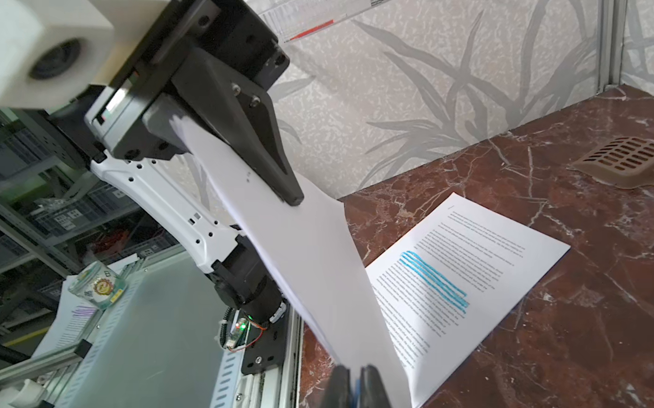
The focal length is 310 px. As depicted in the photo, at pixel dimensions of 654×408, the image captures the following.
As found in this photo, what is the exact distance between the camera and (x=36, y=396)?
0.698 meters

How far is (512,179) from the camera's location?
539mm

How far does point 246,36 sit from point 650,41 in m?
0.746

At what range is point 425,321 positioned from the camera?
1.395ft

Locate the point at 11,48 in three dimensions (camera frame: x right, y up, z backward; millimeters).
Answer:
(-85, 40, -92)

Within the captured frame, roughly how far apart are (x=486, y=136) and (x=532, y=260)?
39.8cm

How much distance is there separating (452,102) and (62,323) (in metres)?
1.117

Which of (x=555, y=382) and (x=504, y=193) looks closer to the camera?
(x=555, y=382)

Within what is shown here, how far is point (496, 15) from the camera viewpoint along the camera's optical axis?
593 millimetres

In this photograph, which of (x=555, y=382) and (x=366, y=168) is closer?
(x=555, y=382)

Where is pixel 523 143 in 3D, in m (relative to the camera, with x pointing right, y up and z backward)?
(0.392, 0.112, -0.594)

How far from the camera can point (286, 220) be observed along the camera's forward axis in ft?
0.509

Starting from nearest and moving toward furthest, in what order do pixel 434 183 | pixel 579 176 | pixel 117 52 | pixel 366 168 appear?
pixel 117 52
pixel 579 176
pixel 434 183
pixel 366 168

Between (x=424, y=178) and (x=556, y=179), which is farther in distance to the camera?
(x=424, y=178)

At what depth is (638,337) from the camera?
303 mm

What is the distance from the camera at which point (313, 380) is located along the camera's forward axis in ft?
1.449

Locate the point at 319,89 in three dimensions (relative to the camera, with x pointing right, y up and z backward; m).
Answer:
(-0.012, 0.233, -0.689)

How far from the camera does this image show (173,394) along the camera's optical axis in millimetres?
537

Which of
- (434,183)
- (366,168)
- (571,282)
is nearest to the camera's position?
(571,282)

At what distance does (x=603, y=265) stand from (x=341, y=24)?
57.2 cm

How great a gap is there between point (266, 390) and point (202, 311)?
0.258 meters

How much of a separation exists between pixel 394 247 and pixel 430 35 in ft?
1.338

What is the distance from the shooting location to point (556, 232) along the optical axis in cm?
42.8
